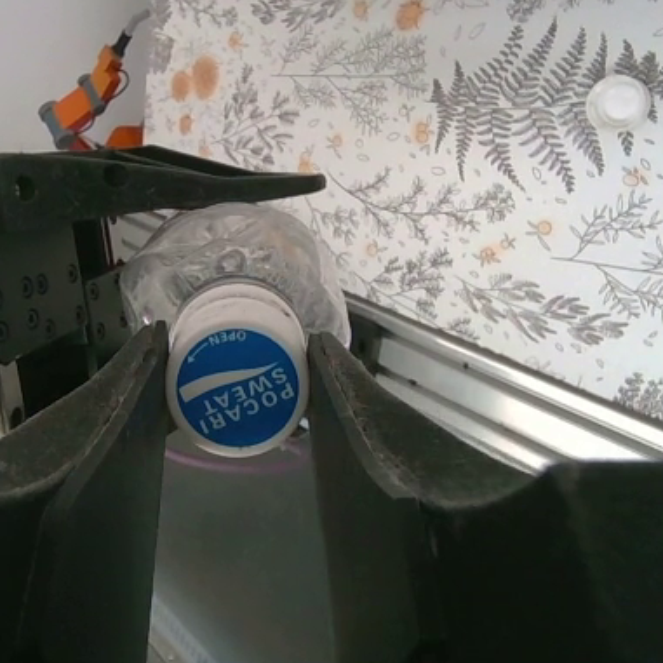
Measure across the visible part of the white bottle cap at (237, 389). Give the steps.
True span ≈ 3.7 cm
Edges: (237, 277), (237, 456)
Span in pixels = 456 - 277 = 179 px
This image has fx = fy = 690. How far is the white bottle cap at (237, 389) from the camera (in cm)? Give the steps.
Distance = focal length × true span / span in pixels = 690 × 3.7 / 179 = 14.3 cm
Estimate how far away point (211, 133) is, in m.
0.655
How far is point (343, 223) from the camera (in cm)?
54.0
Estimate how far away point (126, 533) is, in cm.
9.5
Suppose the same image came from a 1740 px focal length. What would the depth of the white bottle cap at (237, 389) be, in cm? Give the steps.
Distance = focal length × true span / span in pixels = 1740 × 3.7 / 179 = 36.0 cm
